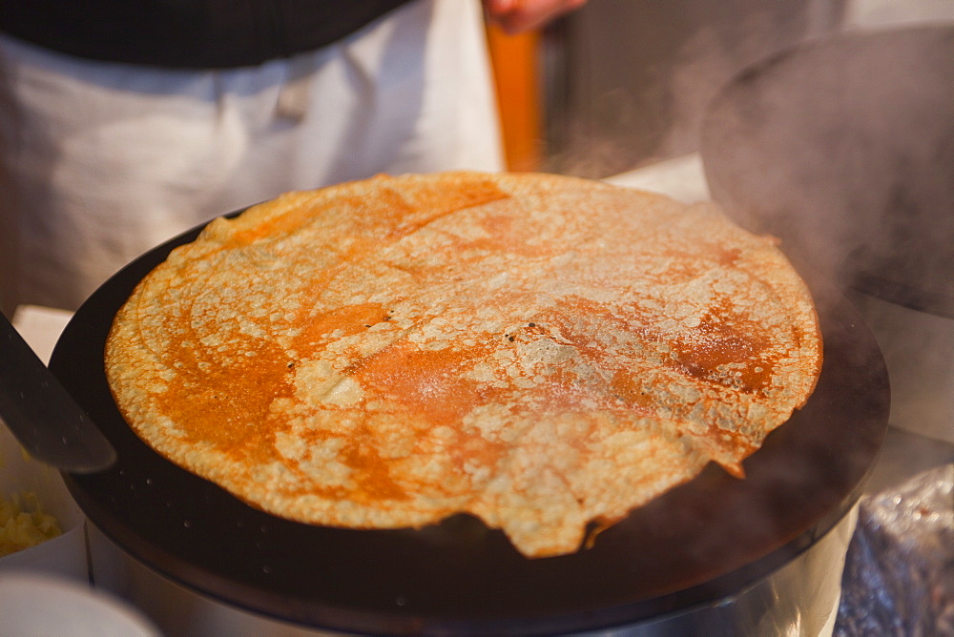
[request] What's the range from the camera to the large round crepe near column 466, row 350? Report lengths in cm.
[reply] Its depth is about 52.0 cm.
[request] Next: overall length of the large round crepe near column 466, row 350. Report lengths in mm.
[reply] Approximately 340 mm.
